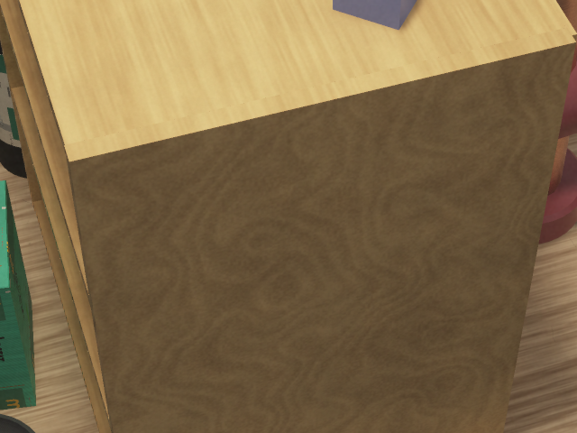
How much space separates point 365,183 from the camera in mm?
921

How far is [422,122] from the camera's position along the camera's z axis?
2.940 ft

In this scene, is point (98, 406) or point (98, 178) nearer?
point (98, 178)

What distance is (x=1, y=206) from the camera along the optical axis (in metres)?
1.167

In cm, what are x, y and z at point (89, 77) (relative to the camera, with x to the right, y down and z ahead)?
(-10.9, -7.6, 87.1)

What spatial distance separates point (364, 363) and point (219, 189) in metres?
0.230

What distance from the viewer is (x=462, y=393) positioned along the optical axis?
1.135 metres

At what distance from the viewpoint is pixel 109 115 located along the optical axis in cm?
85.2

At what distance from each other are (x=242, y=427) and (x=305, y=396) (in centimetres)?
4.7

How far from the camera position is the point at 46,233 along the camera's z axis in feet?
4.373

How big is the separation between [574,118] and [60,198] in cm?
44.8

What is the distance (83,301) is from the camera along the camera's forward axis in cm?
111.5

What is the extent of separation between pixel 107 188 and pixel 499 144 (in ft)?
0.774

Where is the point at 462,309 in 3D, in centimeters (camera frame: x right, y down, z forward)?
(11.6, 6.2, 105.3)

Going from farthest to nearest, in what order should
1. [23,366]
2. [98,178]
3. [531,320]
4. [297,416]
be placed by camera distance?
[531,320], [23,366], [297,416], [98,178]

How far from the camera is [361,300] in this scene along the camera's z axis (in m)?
1.009

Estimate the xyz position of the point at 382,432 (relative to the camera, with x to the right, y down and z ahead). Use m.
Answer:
(0.068, 0.155, 1.140)

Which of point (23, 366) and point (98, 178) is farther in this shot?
point (23, 366)

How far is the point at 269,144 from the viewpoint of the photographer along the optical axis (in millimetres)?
869

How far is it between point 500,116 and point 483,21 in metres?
0.057

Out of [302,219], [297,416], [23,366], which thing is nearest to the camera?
[302,219]

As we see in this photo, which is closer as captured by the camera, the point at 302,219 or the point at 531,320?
the point at 302,219

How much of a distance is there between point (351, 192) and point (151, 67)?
13.9cm
